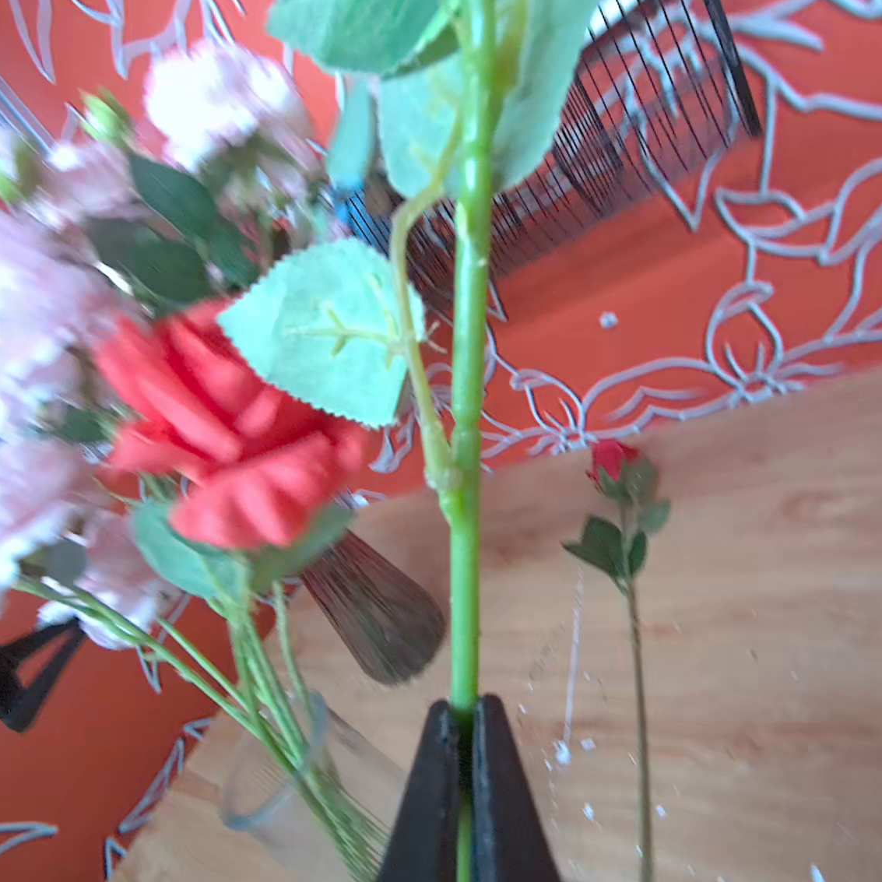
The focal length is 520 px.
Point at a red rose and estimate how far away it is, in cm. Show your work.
Location: (268, 455)
Endpoints: (113, 336), (311, 517)
Apparent size = sqrt((311 - 113)^2 + (517 - 336)^2) = 268 px
Actual size: about 7.9 cm
Distance = focal length * actual size / apparent size = 520 * 7.9 / 268 = 15.3 cm
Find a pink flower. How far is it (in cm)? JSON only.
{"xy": [9, 493], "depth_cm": 21.5}
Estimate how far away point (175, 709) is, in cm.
74.9
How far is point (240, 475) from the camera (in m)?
0.162
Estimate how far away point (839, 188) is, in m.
0.452
